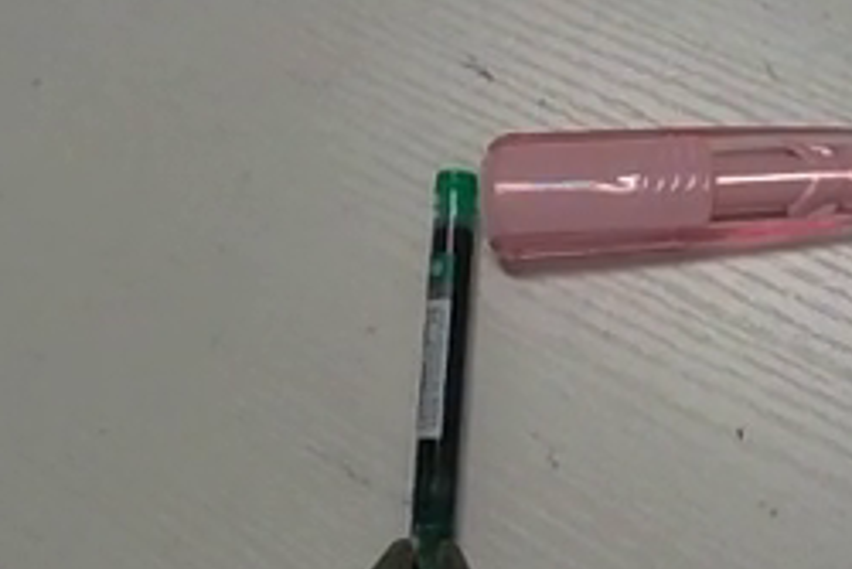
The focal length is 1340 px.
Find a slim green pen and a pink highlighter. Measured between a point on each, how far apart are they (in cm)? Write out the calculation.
Slim green pen: pixel (437, 437), depth ≈ 28.4 cm
Pink highlighter: pixel (567, 199), depth ≈ 28.0 cm
Difference in the image plane ≈ 5.7 cm
Depth difference = 28.4 − 28.0 = 0.4 cm
Distance = √(difference in the image plane² + depth difference²) = √(5.7² + 0.4²) = 5.7 cm
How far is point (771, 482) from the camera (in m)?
0.277
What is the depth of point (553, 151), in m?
0.283
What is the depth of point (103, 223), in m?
0.313
